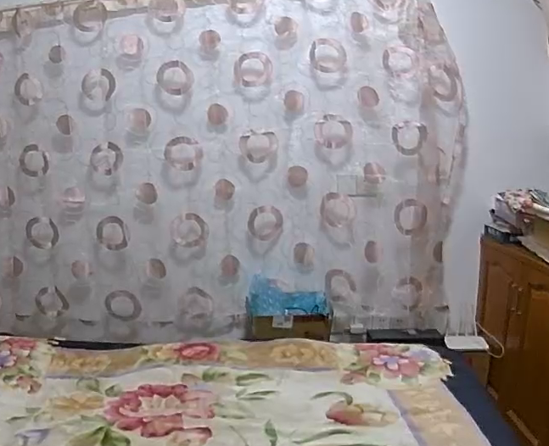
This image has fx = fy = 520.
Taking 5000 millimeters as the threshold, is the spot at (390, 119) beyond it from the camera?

no

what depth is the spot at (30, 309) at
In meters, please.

around 2.074 meters

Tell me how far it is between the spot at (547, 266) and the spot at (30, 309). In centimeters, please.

around 202.7 centimeters

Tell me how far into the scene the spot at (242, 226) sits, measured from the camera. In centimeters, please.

around 208.8 centimeters

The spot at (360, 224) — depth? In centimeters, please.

around 208.2 centimeters

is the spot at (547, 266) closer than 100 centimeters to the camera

no

